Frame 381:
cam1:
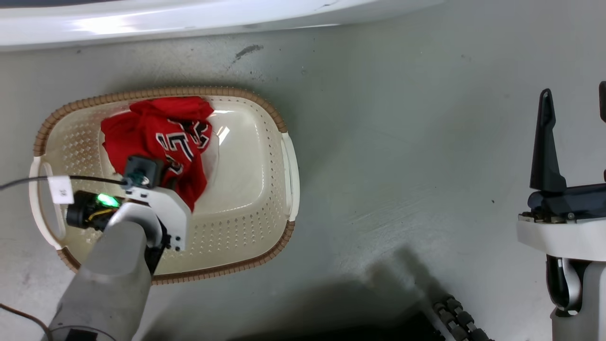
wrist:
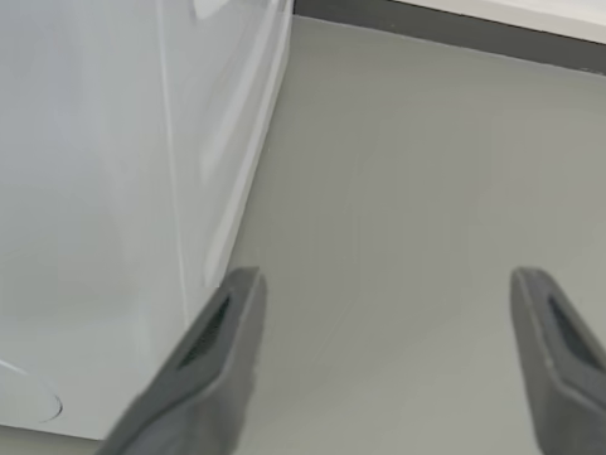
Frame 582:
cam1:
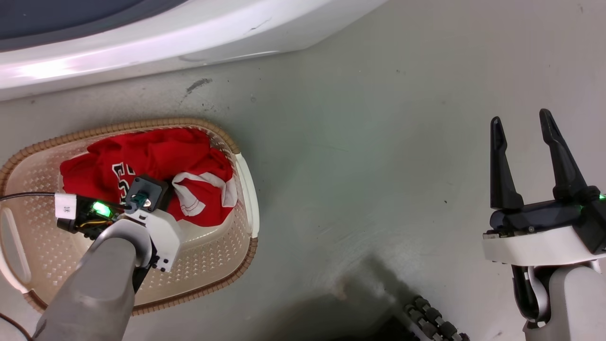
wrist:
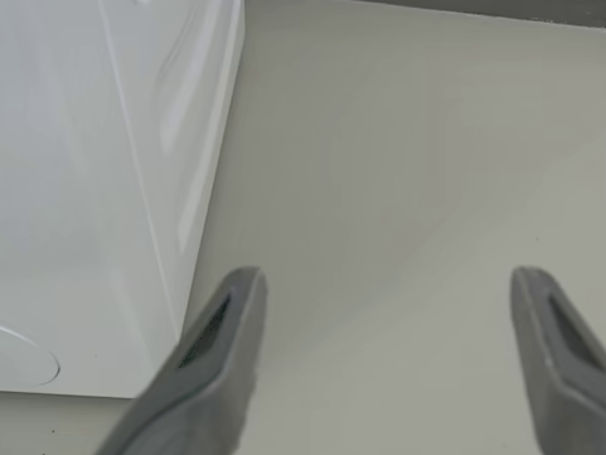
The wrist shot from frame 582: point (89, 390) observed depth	443mm
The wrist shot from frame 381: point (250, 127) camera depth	540mm
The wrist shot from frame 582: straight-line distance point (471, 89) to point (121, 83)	528mm
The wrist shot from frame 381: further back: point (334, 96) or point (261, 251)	point (334, 96)
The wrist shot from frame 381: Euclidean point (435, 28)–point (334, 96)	191mm
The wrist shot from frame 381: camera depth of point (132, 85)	220mm
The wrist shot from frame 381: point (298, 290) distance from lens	536mm
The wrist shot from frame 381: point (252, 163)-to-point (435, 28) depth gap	204mm
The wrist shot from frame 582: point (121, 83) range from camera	305mm
